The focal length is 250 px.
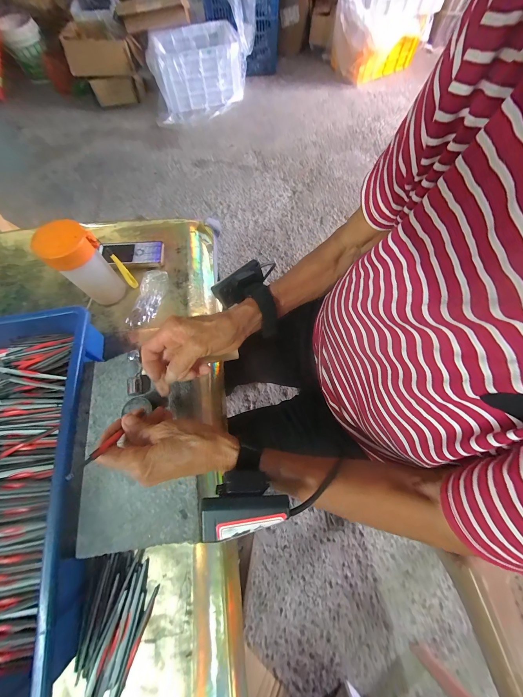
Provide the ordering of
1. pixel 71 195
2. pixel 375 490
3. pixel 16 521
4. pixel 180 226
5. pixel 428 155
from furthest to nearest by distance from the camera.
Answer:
pixel 71 195, pixel 180 226, pixel 16 521, pixel 375 490, pixel 428 155

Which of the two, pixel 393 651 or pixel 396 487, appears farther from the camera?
pixel 393 651

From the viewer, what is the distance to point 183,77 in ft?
5.025

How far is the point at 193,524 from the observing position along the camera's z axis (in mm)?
271

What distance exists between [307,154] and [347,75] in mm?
753

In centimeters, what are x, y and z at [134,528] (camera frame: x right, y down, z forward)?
(-14.1, 19.9, 27.2)

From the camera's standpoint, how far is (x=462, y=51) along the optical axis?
0.148m

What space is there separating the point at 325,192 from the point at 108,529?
5.197 feet

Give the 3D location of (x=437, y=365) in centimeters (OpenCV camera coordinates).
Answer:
(13.3, 1.3, 18.5)

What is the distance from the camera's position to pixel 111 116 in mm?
1714

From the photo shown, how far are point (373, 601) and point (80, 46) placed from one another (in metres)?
3.021

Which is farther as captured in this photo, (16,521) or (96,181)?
(96,181)

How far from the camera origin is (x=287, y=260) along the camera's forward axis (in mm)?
1153

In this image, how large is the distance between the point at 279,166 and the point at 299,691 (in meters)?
2.124

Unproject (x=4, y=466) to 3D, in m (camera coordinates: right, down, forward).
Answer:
(-0.320, 0.147, 0.307)

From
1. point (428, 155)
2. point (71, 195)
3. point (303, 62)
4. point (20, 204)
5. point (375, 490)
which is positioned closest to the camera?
point (428, 155)

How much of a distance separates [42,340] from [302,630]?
949 millimetres

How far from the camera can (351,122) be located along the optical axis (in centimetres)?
154.2

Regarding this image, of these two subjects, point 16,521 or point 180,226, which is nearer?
point 16,521

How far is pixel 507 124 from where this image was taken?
0.130 metres

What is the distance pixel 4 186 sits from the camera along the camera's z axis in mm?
1224

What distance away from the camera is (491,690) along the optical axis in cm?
62.7

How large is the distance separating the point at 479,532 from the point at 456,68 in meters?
0.307
